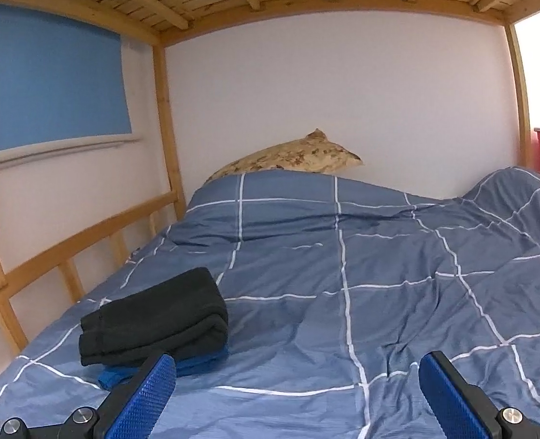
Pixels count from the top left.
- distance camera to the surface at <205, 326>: 420 mm
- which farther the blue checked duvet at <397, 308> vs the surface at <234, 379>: the blue checked duvet at <397, 308>
